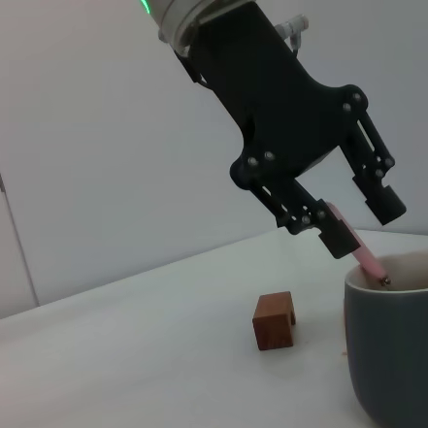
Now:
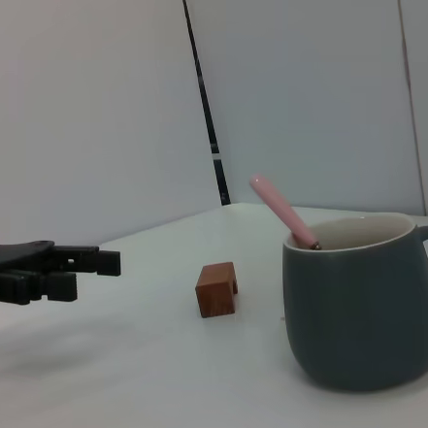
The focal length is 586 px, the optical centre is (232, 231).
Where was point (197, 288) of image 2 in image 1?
[254, 320]
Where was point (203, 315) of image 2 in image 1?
[260, 348]
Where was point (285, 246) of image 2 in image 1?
[348, 285]
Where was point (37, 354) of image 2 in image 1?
[95, 385]
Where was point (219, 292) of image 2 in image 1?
[277, 325]
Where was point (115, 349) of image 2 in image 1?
[172, 382]
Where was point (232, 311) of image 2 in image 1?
[290, 343]
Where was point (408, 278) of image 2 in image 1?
out of view
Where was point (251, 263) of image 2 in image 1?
[309, 290]
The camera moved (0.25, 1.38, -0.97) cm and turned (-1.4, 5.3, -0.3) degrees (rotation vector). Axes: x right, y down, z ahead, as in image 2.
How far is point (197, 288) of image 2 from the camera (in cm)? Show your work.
In image 1: (254, 320)
Lens distortion: small
Corrected for the turn = (254, 320) rotated by (1.4, -5.3, 0.3) degrees = (199, 305)
Shift in y = 305 - 288 = 17 px
Pixels from centre = 305 - 231 = 74 px
Depth = (focal length * move down - pixels from centre * move ahead) / shift = (586 * 1.38 - 74 * (-0.97)) / 17 = (808.68 - (-71.78)) / 17 = 880.46 / 17 = 51.8 cm
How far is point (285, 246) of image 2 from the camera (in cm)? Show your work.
In image 1: (348, 285)
Lens distortion: small
Corrected for the turn = (348, 285) rotated by (1.4, -5.3, 0.3) degrees = (292, 270)
Shift in y = 270 - 246 = 24 px
Pixels from centre = 270 - 231 = 39 px
Depth = (focal length * move down - pixels from centre * move ahead) / shift = (586 * 1.38 - 39 * (-0.97)) / 24 = (808.68 - (-37.83)) / 24 = 846.51 / 24 = 35.3 cm
